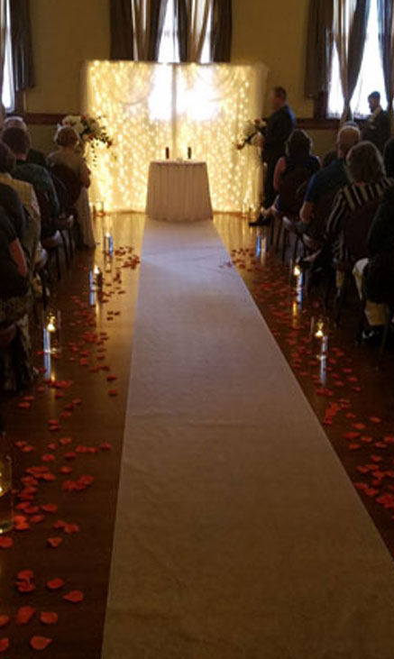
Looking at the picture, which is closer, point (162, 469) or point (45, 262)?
point (162, 469)

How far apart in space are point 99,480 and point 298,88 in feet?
30.3

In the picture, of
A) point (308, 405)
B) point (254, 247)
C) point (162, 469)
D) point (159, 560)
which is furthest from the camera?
point (254, 247)

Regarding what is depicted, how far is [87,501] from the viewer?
3099 mm

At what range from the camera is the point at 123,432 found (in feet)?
12.3

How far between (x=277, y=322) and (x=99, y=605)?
3477mm

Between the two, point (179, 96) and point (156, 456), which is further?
point (179, 96)

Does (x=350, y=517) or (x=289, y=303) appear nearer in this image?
(x=350, y=517)

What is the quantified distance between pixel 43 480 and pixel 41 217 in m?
3.25

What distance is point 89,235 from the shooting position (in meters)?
8.61

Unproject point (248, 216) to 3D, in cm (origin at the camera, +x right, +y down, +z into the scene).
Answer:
(76, -166, 1116)

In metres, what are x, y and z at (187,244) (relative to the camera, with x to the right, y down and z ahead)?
(-0.11, -0.99, 8.83)

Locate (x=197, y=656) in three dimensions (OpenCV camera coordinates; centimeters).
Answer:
(0, 96, 221)

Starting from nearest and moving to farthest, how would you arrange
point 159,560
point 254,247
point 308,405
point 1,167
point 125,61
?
point 159,560 < point 308,405 < point 1,167 < point 254,247 < point 125,61

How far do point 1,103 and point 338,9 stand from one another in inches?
197

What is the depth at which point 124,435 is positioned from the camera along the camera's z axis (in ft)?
12.2

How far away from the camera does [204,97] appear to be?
11.4m

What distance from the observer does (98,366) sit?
472cm

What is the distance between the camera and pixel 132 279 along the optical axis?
23.1 ft

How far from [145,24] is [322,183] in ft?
19.0

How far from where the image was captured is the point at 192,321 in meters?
5.67

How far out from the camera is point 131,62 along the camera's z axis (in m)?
11.0

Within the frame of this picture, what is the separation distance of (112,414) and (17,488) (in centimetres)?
87
